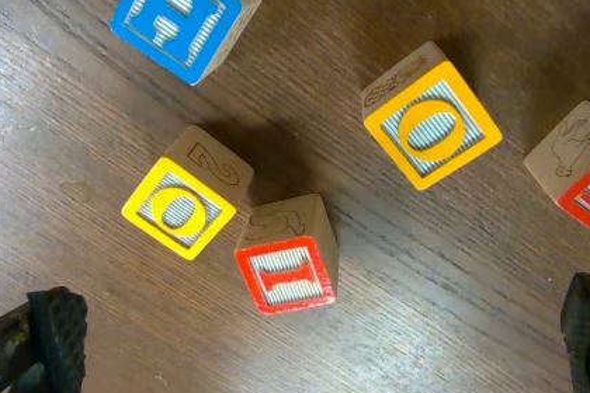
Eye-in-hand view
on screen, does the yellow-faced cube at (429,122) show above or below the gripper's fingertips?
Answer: In the image, the yellow-faced cube at (429,122) is above the gripper's fingertips.
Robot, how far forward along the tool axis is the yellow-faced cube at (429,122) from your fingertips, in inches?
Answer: Looks like 2.0 inches.
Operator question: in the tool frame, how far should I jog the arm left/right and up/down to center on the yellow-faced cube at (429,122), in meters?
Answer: It's 0.035 meters right and 0.021 meters up in the gripper's frame.
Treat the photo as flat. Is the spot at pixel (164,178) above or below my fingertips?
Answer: In the photo, the spot at pixel (164,178) is above the fingertips.
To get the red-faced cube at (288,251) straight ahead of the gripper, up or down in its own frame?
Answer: For pointing at the red-faced cube at (288,251), the required vertical shift in gripper coordinates is down.
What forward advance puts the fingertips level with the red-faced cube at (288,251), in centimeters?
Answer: Roughly 5.4 centimeters ahead of the tips.
